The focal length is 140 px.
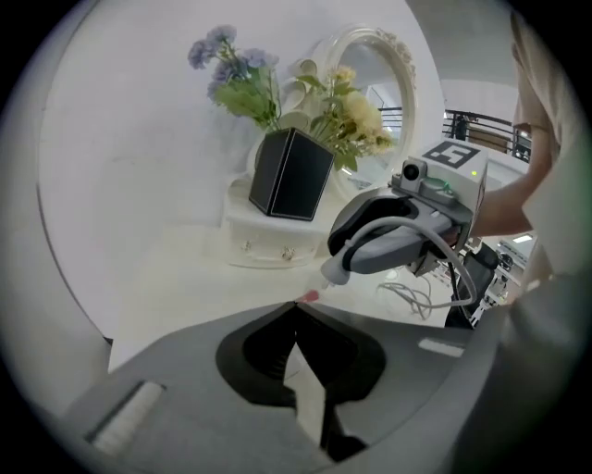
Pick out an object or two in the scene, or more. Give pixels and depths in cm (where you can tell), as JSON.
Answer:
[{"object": "thin white wedge", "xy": [310, 390]}, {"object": "small white drawer box", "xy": [269, 245], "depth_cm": 21.5}, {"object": "oval mirror", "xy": [388, 40]}]

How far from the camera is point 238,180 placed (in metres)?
0.256

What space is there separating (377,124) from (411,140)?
50.6cm

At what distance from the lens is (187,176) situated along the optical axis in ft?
0.780

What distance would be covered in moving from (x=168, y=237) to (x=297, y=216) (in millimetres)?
260

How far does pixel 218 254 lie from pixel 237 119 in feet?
0.905

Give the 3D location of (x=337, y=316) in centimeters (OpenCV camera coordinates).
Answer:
(2.7, 5.3, 8.3)

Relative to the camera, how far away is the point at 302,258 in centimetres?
27.1

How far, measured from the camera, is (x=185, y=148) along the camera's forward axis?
0.211m

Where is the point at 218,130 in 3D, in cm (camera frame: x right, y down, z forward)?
(-16.1, -21.7, 22.4)

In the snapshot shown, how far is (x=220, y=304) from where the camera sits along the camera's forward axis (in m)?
0.153

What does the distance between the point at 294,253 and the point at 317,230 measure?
5.8 cm

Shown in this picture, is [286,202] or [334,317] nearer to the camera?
[334,317]

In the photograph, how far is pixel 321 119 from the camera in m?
0.210

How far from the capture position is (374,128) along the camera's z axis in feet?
0.634

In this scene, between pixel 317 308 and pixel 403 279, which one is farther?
pixel 403 279

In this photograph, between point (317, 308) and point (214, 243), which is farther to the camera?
point (214, 243)

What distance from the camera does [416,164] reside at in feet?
0.362
